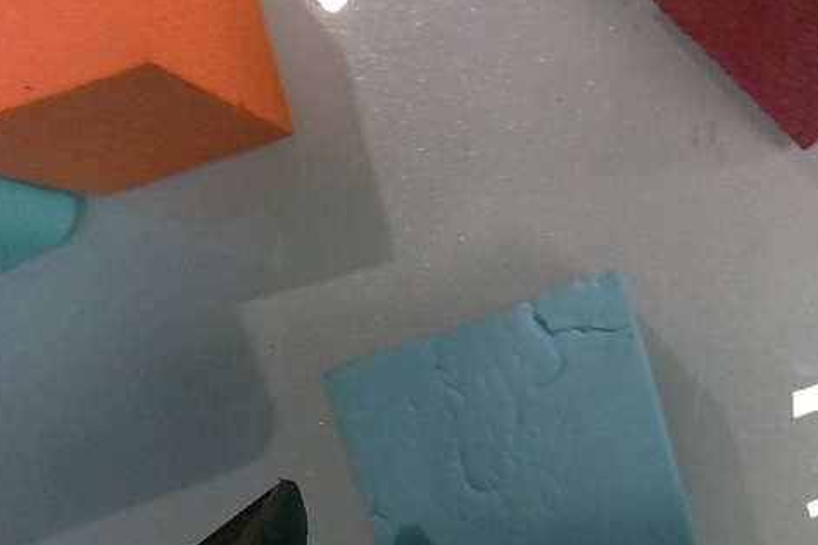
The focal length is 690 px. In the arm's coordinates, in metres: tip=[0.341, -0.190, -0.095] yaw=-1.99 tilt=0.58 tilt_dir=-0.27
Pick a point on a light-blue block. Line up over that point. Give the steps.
Light-blue block: pixel (515, 457)
Going straight down, the gripper lands at: (570, 491)
Offset right in the image ~ -0.009 m
Offset up in the image ~ 0.006 m
Image right, in the arm's axes = (cos(yaw), sin(yaw)) = (cos(-1.99), sin(-1.99)) = (-0.407, -0.913)
Image up, in the arm's axes = (-sin(yaw), cos(yaw)) = (0.913, -0.407)
Move = offset right * image right + offset up * image up = -0.009 * (-0.407, -0.913) + 0.006 * (0.913, -0.407) = (0.009, 0.006) m
Target = tip + move = (0.341, -0.190) + (0.009, 0.006) = (0.350, -0.184) m
Length of the move = sqrt(0.009**2 + 0.006**2) = 0.011 m
Lined up to begin with (within 0.02 m)? 0.011 < 0.02, so yes
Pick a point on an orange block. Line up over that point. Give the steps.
Orange block: pixel (99, 28)
Going straight down, the gripper lands at: (570, 491)
Offset right in the image ~ -0.092 m
Offset up in the image ~ 0.085 m
Image right, in the arm's axes = (cos(yaw), sin(yaw)) = (cos(-1.99), sin(-1.99)) = (-0.407, -0.913)
Image up, in the arm's axes = (-sin(yaw), cos(yaw)) = (0.913, -0.407)
Move = offset right * image right + offset up * image up = -0.092 * (-0.407, -0.913) + 0.085 * (0.913, -0.407) = (0.115, 0.049) m
Target = tip + move = (0.341, -0.190) + (0.115, 0.049) = (0.456, -0.141) m
Length of the move = sqrt(0.115**2 + 0.049**2) = 0.125 m
Lined up to begin with (within 0.02 m)? 0.125 >= 0.02, so no
